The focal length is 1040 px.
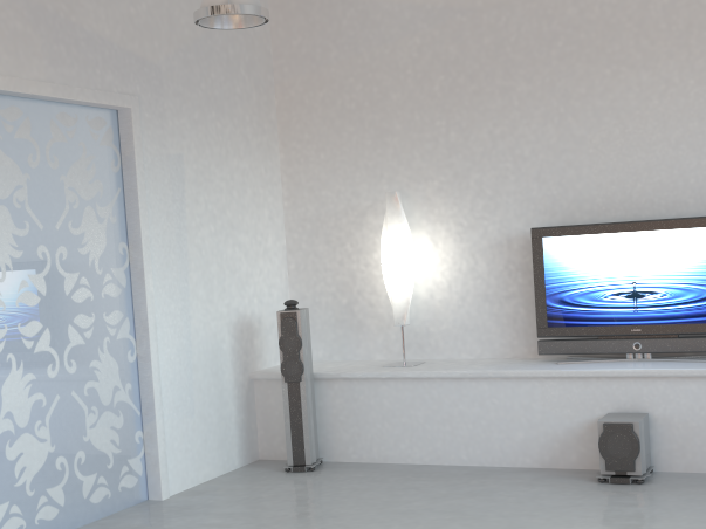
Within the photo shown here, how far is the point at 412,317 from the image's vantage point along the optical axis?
25.3 feet

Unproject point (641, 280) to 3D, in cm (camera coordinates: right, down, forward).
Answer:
(188, 10, 669)

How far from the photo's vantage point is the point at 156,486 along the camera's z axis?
6.62 metres

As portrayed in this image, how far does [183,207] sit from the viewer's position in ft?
23.0

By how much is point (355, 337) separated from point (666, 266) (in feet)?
8.08

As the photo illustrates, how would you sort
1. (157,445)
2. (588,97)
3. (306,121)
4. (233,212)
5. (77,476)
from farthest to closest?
(306,121) → (233,212) → (588,97) → (157,445) → (77,476)

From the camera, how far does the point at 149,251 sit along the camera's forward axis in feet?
21.7

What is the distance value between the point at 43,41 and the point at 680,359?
14.0 feet

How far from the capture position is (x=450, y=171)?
751 centimetres

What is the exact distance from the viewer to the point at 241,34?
25.5ft

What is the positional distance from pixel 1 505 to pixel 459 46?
4.29m

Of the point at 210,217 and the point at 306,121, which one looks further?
the point at 306,121

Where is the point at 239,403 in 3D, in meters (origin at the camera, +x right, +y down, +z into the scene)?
(-0.81, 1.00, 7.47)

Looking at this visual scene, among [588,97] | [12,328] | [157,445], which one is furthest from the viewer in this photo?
[588,97]

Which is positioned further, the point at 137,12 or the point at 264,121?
the point at 264,121

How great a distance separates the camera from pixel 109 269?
645 centimetres

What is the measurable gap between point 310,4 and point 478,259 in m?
2.35

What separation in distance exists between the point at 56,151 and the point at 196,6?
5.69ft

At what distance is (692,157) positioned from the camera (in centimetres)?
674

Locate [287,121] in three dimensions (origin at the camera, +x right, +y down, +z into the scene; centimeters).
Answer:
(-50, -111, 810)

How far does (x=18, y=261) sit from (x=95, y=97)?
3.68 feet

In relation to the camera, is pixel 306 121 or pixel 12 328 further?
pixel 306 121

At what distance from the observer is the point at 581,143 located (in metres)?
7.07
